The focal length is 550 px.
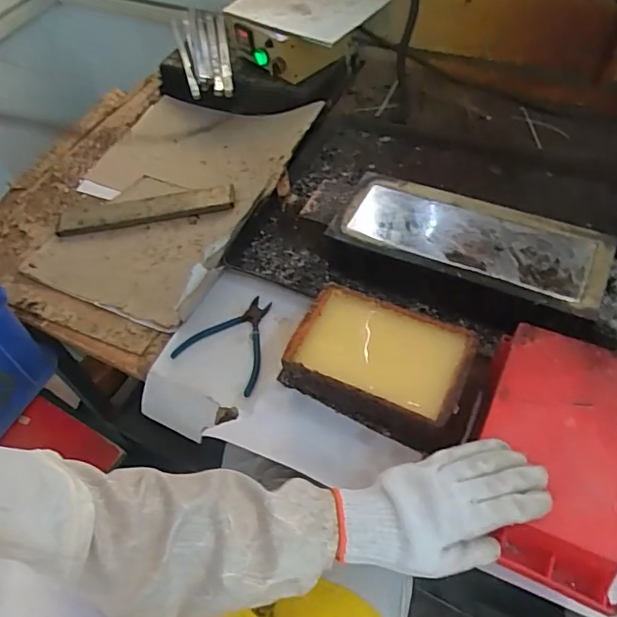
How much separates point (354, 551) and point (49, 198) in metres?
0.84

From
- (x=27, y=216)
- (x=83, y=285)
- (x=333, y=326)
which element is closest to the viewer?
(x=333, y=326)

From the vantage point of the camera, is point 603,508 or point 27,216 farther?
point 27,216

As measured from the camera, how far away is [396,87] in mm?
1112

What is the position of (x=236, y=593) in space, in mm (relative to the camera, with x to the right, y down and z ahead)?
(-54, 216, 417)

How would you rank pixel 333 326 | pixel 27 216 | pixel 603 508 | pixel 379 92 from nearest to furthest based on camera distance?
1. pixel 603 508
2. pixel 333 326
3. pixel 27 216
4. pixel 379 92

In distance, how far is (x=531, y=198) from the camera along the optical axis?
0.88 meters

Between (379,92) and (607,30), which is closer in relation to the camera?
(607,30)

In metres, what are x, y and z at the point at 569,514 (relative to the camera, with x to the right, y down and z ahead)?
(0.226, 0.178, 0.477)

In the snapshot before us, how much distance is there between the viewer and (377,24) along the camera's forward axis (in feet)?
3.65

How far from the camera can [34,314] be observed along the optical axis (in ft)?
2.78

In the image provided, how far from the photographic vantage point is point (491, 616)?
3.614 ft

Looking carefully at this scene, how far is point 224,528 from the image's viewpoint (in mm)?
429

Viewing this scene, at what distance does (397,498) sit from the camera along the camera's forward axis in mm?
463

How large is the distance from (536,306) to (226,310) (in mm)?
409

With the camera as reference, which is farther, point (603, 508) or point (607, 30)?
point (607, 30)

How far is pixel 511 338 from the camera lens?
1.961 ft

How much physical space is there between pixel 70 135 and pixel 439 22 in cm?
75.2

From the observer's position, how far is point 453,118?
967mm

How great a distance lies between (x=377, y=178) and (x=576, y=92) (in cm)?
50.3

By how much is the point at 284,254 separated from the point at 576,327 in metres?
0.42

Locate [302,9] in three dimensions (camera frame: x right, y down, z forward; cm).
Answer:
(-1.1, -55.2, 101.9)

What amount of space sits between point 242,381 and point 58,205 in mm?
535
